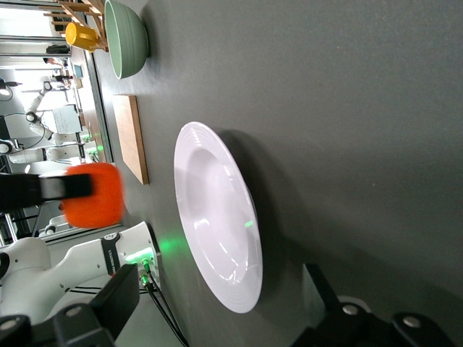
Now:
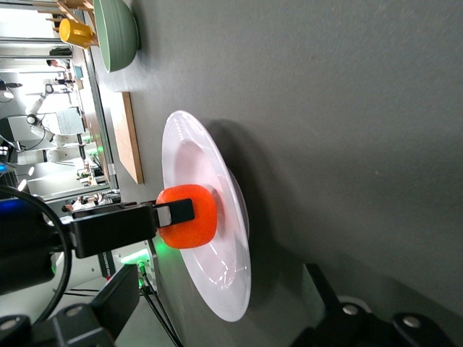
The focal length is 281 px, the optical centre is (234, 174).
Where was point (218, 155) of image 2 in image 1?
[232, 163]
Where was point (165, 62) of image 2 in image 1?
[176, 72]
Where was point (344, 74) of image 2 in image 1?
[347, 101]
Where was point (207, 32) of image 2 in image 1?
[220, 50]
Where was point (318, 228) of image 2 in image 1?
[323, 229]
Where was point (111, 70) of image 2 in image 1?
[122, 77]
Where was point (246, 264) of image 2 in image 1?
[258, 262]
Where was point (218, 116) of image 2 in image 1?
[229, 126]
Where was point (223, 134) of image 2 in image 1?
[234, 143]
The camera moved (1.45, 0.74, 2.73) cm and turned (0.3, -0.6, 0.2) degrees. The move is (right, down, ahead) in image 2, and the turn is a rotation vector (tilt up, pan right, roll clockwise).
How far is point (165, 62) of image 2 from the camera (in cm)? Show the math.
Same point in image 1: (176, 72)
Lens distortion: small
With the camera's turn undone = (176, 72) rotated by (-0.3, 0.6, -0.2) degrees = (179, 74)
Shift in x = 179 - 165 = 14 px
Pixels from centre = 179 - 234 = -55 px
Depth = (focal length × move right - pixels from centre × move ahead) / shift = (281 × 1.45 - (-55) × 2.73) / 14 = (407.45 - (-150.15)) / 14 = 557.6 / 14 = 39.8 cm
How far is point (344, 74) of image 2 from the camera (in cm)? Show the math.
Same point in image 1: (347, 101)
Lens distortion: small
With the camera's turn undone = (347, 101) rotated by (-0.3, 0.6, -0.2) degrees = (350, 102)
Shift in y = 102 - 74 = 28 px
Pixels from centre = 102 - 174 = -72 px
Depth = (focal length × move down - pixels from centre × move ahead) / shift = (281 × 0.74 - (-72) × 2.73) / 28 = (207.94 - (-196.56)) / 28 = 404.5 / 28 = 14.4 cm
